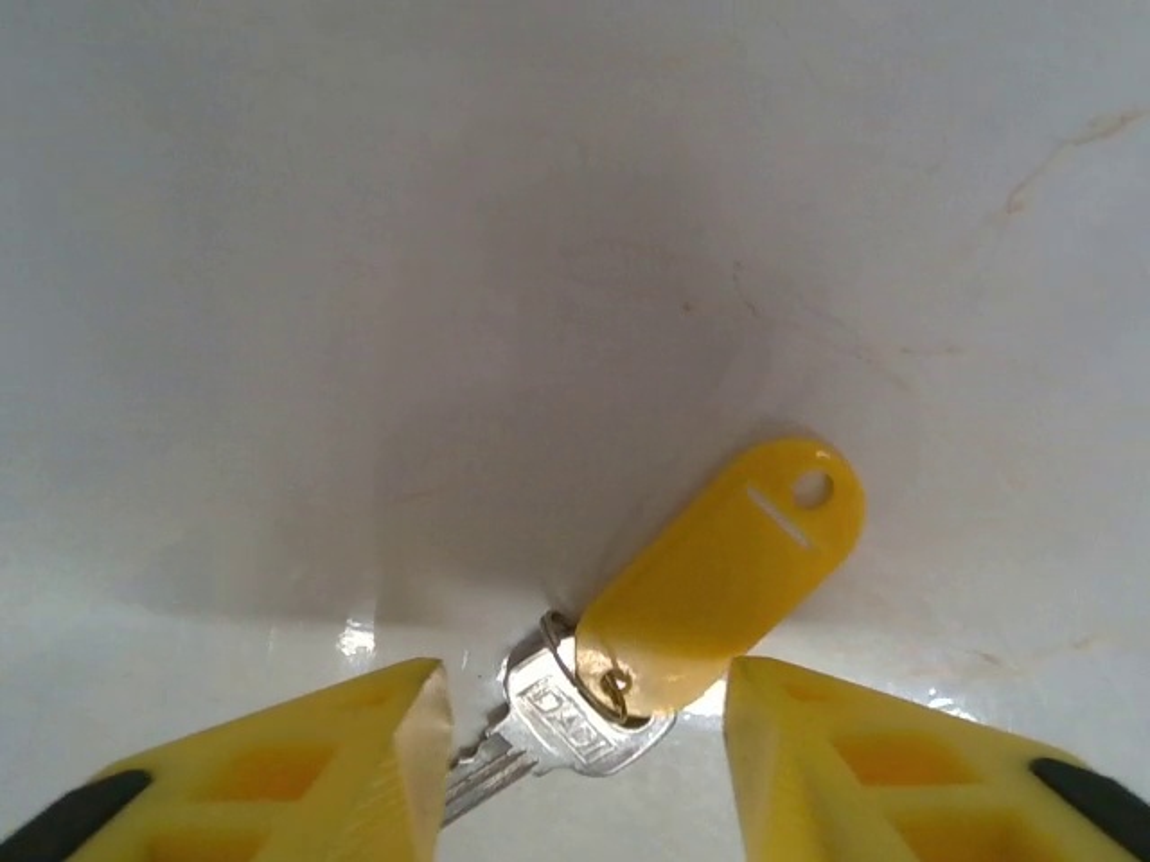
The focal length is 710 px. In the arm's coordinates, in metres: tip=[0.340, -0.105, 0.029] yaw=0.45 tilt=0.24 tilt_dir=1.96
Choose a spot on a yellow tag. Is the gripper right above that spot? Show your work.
Yellow tag: at (773, 525)
Spot straight below the gripper: (586, 660)
Gap right in the picture ≈ 0.025 m
Gap up in the picture ≈ 0.020 m
Picture right, in the arm's axes = (cos(yaw), sin(yaw)) = (cos(0.45), sin(0.45)) = (0.900, 0.435)
Picture up, in the arm's axes = (-sin(yaw), cos(yaw)) = (-0.435, 0.900)
Move = gap right * picture right + gap up * picture up = 0.025 * (0.900, 0.435) + 0.020 * (-0.435, 0.900) = (0.014, 0.029) m
New position = tip + move = (0.340, -0.105) + (0.014, 0.029) = (0.354, -0.076) m
Distance to move = sqrt(0.014^2 + 0.029^2) = 0.032 m
Lined up (within 0.02 m)? 0.032 >= 0.02, so no
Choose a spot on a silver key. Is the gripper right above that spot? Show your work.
Silver key: at (548, 728)
Spot straight below the gripper: (586, 660)
Gap right in the picture ≈ -0.007 m
Gap up in the picture ≈ -0.014 m
Picture right, in the arm's axes = (cos(yaw), sin(yaw)) = (cos(0.45), sin(0.45)) = (0.900, 0.435)
Picture up, in the arm's axes = (-sin(yaw), cos(yaw)) = (-0.435, 0.900)
Move = gap right * picture right + gap up * picture up = -0.007 * (0.900, 0.435) + (-0.014) * (-0.435, 0.900) = (0.000, -0.016) m
New position = tip + move = (0.340, -0.105) + (0.000, -0.016) = (0.340, -0.121) m
Distance to move = sqrt(0.000^2 + (-0.016)^2) = 0.016 m
Lined up (within 0.02 m)? 0.016 < 0.02, so yes
